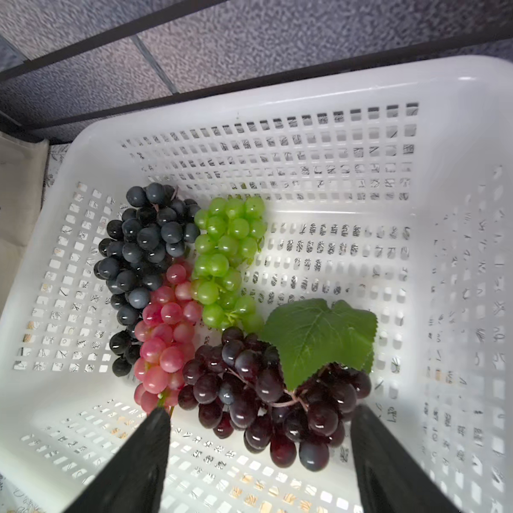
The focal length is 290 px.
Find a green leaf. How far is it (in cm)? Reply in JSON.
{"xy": [316, 335], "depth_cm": 17.6}
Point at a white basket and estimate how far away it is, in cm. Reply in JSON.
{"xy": [405, 177], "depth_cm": 22.0}
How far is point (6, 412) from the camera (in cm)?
22.4
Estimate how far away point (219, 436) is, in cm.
22.6
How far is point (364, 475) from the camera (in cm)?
8.3
